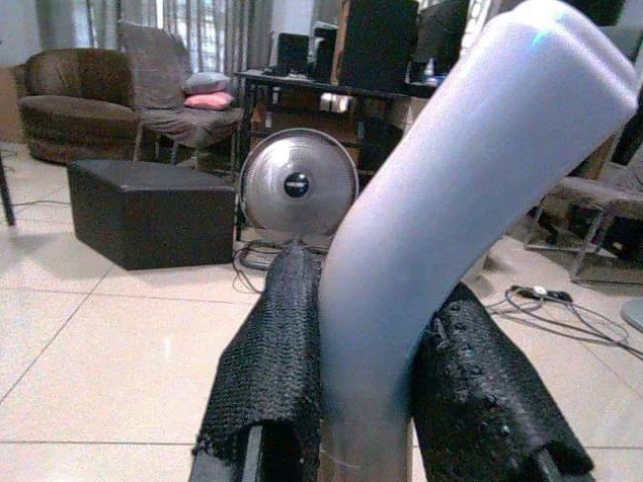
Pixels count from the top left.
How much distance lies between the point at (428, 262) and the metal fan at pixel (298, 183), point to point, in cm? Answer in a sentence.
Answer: I get 130.1 cm.
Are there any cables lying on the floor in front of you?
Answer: Yes, there are
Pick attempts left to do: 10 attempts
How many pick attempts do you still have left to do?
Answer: You have 10 attempts left to do.
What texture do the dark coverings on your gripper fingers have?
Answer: A rough, woven-looking texture
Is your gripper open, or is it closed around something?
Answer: Your gripper is closed around a pale, bent tube-like object.
